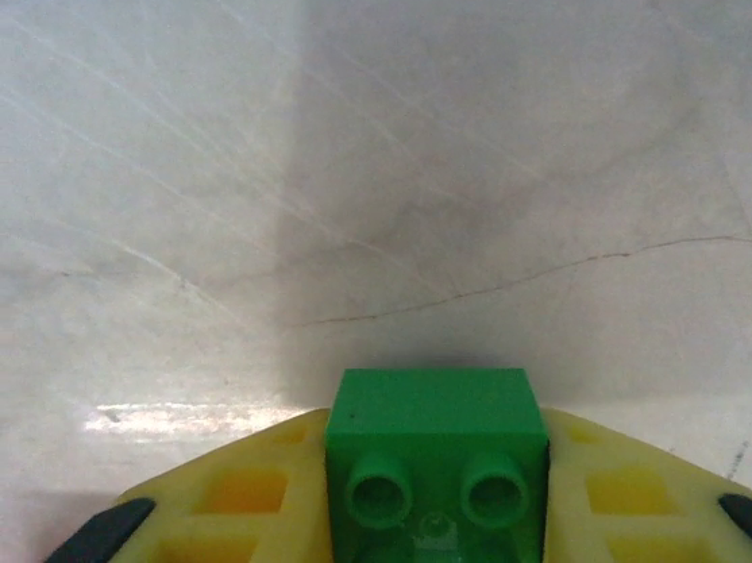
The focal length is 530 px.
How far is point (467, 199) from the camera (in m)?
0.091
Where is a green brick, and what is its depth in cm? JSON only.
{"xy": [436, 457], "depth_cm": 7.2}
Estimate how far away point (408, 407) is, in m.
0.078
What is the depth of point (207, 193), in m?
0.091
